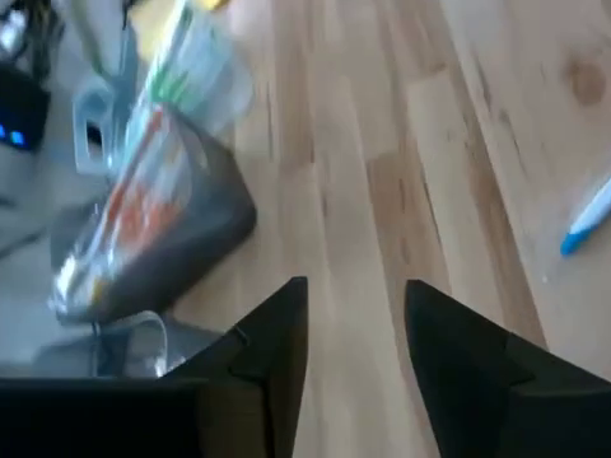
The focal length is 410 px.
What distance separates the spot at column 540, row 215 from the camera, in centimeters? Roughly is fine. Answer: It's roughly 24 cm from the lens.
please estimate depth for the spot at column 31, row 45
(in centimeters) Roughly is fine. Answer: 379 cm, roughly.
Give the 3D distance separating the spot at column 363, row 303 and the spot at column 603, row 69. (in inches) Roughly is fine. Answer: ~8 in
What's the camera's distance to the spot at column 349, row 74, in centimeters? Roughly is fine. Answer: The spot at column 349, row 74 sits about 37 cm away.
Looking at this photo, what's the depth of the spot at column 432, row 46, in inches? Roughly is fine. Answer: Maybe 13 in.
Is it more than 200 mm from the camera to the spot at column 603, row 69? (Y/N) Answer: Y
